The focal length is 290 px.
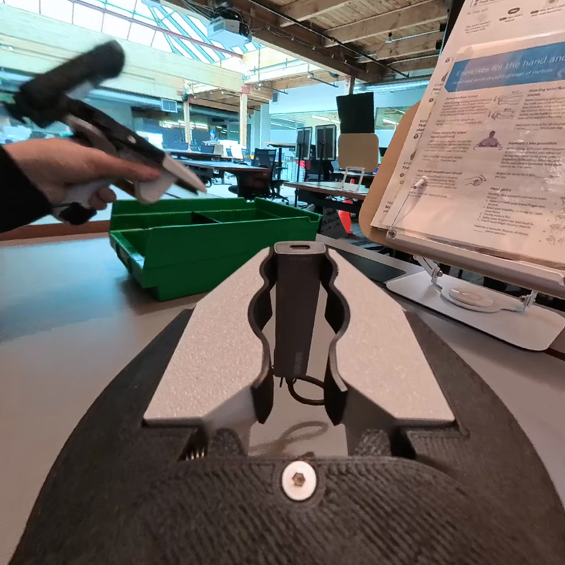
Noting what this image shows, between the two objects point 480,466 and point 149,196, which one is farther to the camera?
point 149,196

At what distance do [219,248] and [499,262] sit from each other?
1.110 ft

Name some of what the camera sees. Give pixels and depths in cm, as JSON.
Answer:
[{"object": "document stand", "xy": [478, 309], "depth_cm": 41.3}]

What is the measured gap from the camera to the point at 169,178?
35.7cm

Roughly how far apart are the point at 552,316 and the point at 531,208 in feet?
0.700

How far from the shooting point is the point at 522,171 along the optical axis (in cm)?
32.3

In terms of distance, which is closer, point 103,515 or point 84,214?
point 103,515

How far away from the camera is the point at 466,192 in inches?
13.94

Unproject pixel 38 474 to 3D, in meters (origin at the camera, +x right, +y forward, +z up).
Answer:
(-0.147, 0.188, -0.115)

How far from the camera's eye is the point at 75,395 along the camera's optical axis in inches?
9.71

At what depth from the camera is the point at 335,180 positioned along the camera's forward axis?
4757mm

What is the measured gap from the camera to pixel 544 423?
0.238m

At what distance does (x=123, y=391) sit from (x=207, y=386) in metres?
0.019

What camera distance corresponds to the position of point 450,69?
0.407 m

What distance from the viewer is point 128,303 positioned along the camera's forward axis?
38.7 cm

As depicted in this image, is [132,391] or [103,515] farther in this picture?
[132,391]

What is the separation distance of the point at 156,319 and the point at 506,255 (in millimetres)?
409

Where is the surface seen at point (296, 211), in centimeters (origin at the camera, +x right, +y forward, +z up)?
(2.8, 54.8, 13.7)
